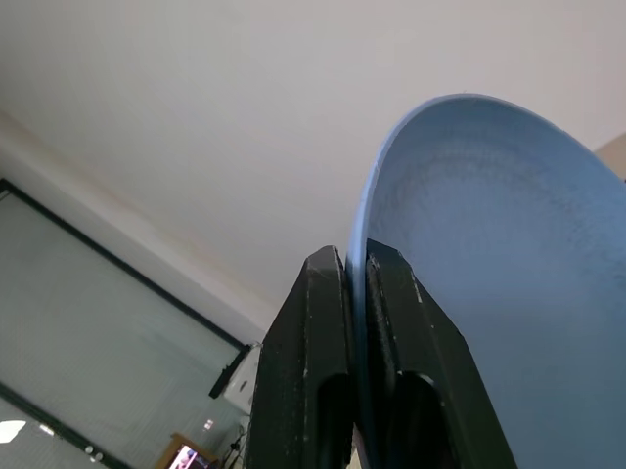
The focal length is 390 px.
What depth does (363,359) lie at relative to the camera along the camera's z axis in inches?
2.76

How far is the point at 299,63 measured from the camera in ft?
2.687

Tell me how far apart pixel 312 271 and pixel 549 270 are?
0.467 feet

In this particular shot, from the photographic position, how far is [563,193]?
17.5cm

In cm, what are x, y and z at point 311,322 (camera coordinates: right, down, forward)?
(0.1, 1.5, 6.5)

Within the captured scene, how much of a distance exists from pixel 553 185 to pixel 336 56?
705 millimetres

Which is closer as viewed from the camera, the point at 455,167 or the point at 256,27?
the point at 455,167

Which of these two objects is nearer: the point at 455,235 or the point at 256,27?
the point at 455,235

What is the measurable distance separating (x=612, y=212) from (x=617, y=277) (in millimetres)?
30

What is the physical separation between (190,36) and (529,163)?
35.31 inches

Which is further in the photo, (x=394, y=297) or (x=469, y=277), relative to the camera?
(x=469, y=277)

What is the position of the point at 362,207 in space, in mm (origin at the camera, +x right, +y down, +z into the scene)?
(12, -6, 85)

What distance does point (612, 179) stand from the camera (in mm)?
177

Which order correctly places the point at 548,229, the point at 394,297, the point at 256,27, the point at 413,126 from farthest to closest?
1. the point at 256,27
2. the point at 548,229
3. the point at 413,126
4. the point at 394,297

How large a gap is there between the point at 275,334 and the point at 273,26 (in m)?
0.856

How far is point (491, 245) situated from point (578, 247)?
2.11 inches

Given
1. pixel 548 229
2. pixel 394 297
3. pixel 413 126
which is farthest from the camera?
pixel 548 229

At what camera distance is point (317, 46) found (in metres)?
0.788

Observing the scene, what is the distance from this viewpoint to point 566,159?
17.4 cm

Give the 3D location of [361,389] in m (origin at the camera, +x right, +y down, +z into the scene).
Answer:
(0.009, 0.027, 0.068)

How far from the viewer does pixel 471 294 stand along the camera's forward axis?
0.146m

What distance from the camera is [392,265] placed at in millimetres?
78

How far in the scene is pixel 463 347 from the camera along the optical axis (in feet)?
0.210
